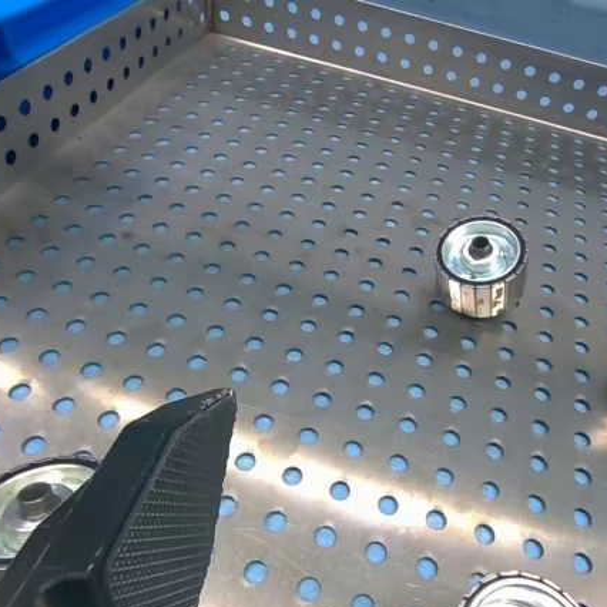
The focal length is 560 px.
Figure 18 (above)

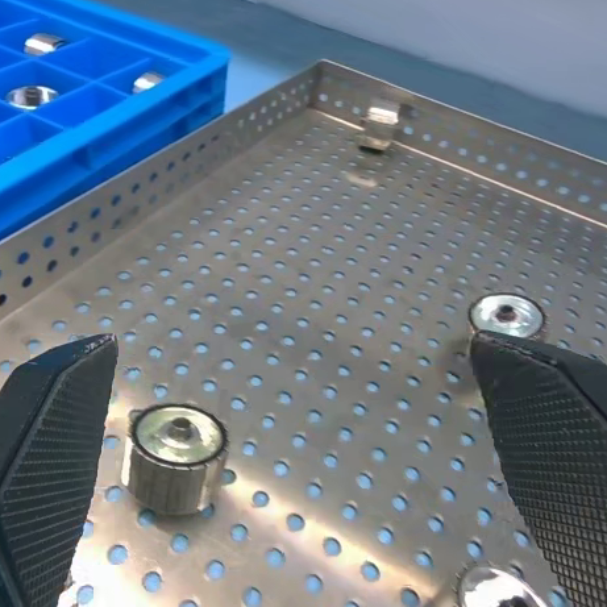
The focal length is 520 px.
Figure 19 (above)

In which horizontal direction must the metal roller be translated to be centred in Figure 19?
right

